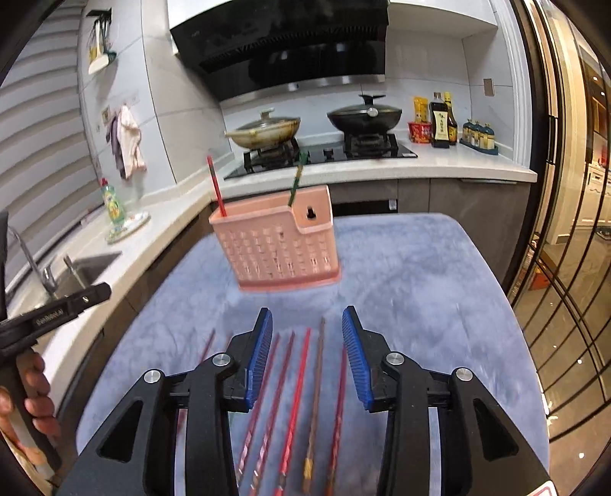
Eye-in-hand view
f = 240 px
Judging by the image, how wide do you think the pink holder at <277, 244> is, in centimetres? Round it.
Probably around 18 centimetres.
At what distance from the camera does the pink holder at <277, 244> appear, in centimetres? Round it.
The pink holder at <277, 244> sits about 35 centimetres away.
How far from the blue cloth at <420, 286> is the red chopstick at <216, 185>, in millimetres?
About 378 millimetres.
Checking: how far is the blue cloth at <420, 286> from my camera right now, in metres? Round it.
Estimated at 0.34 metres.
